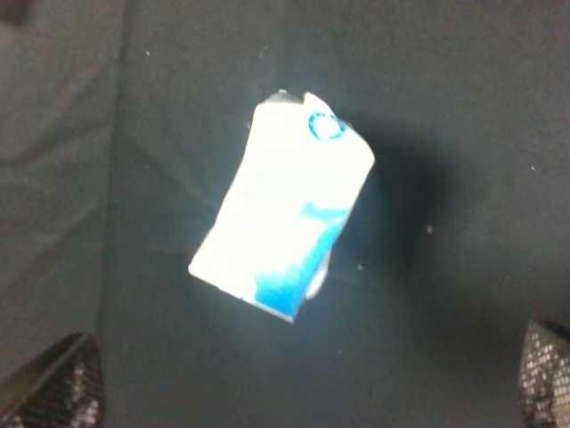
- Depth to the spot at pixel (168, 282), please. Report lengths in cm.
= 30.5
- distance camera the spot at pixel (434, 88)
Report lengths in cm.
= 27.8
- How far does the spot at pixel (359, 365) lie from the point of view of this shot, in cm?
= 30.9
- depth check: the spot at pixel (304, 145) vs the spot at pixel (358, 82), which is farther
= spot at pixel (358, 82)
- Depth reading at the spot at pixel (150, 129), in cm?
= 28.9
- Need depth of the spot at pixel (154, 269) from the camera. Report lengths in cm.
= 30.4
